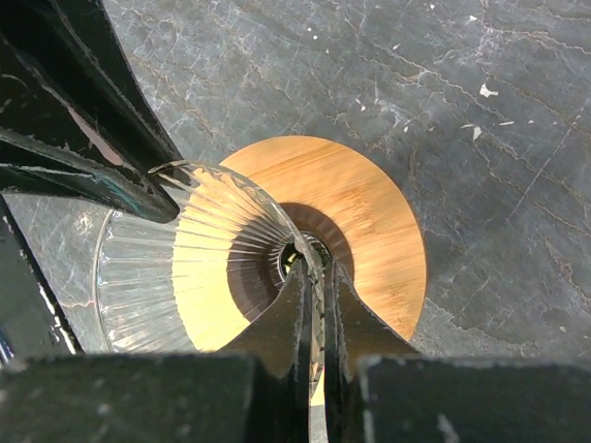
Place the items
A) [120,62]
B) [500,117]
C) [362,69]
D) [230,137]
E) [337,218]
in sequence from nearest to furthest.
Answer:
[120,62] < [337,218] < [500,117] < [362,69] < [230,137]

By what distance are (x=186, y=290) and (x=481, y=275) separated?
16.8 centimetres

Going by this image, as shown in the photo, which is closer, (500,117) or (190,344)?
(190,344)

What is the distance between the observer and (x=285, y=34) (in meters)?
0.308

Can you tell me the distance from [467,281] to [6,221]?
37.8 cm

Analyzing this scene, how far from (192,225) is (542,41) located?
0.221 metres

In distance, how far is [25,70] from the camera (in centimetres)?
9.1

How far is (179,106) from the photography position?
0.338m

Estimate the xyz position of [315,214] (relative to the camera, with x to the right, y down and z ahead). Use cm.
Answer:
(0.9, -0.3, 19.5)

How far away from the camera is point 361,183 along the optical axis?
0.620 ft

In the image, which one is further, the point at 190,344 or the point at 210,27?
the point at 210,27

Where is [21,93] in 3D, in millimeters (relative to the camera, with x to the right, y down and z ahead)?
(-54, -25, 91)

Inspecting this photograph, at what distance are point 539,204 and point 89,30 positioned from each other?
0.236 m

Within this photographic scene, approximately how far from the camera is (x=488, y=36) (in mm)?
259

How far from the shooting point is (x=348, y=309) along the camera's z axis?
10.0 cm

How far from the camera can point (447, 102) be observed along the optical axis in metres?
0.266

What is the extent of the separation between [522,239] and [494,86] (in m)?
0.092

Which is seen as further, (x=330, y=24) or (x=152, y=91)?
(x=152, y=91)

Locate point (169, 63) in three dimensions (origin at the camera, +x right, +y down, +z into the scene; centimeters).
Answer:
(-9.4, -11.9, 34.2)

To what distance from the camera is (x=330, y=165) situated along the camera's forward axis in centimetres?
19.4

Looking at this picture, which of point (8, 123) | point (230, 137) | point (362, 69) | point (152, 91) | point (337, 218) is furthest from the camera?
point (152, 91)

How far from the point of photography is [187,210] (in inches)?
7.13

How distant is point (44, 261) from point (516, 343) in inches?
14.22
